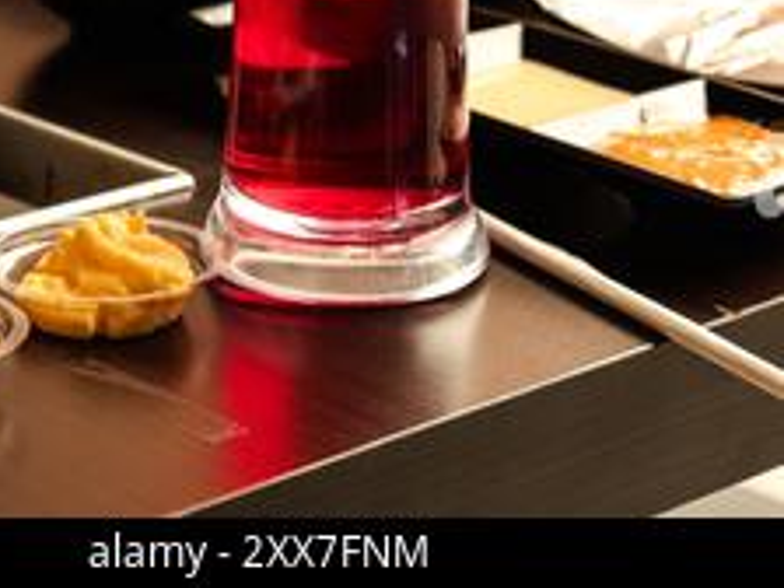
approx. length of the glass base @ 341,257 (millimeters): 67
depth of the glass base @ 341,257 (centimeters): 112.8
